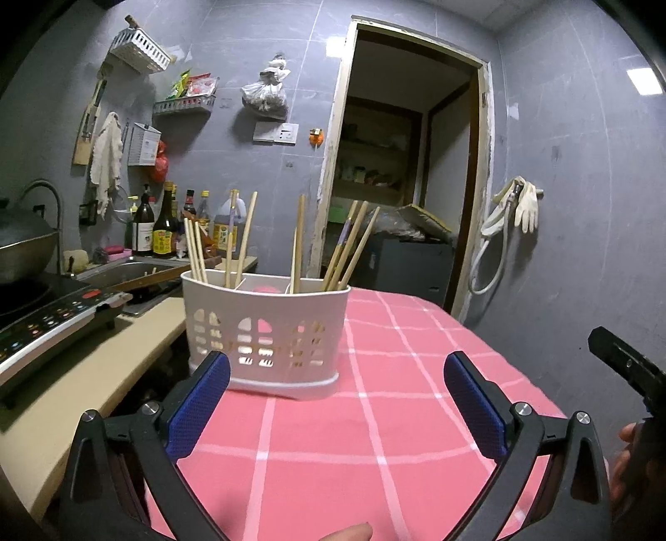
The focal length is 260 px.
The estimated distance from the white slotted caddy located at (266, 333) to the pink checked tabletop located at (374, 416) is 14.9 centimeters.
Measured point to point, pixel (393, 145) and pixel (389, 174) are 29.1 centimeters apart.
The white slotted caddy located at (266, 333) appears at a camera distance of 24.2 centimeters.
